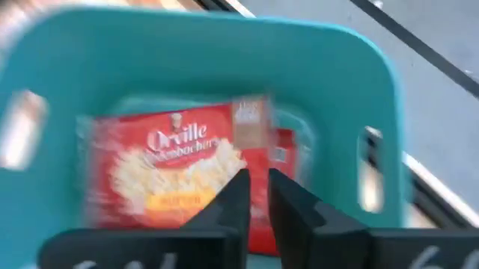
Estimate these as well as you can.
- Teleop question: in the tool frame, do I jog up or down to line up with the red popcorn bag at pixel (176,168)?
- down
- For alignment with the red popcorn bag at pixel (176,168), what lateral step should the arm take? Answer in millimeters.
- 63mm to the left
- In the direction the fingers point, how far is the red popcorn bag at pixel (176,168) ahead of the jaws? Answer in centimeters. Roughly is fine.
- 9cm
